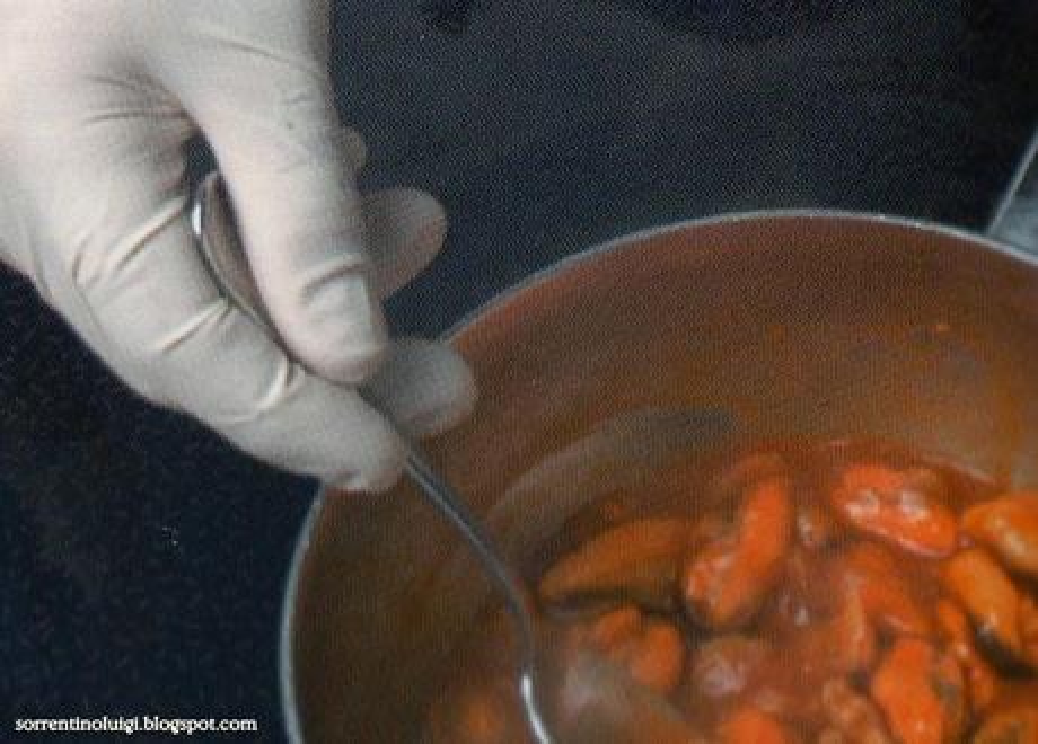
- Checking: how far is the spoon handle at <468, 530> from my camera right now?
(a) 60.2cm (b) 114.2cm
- (a) 60.2cm
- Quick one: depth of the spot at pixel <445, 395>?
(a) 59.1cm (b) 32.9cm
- (a) 59.1cm
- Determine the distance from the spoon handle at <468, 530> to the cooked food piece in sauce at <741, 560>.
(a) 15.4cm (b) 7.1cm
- (b) 7.1cm
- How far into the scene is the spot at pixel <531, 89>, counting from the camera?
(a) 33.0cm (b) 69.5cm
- (b) 69.5cm
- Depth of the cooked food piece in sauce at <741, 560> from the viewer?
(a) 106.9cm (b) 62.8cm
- (b) 62.8cm
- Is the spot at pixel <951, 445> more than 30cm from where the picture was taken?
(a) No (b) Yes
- (b) Yes
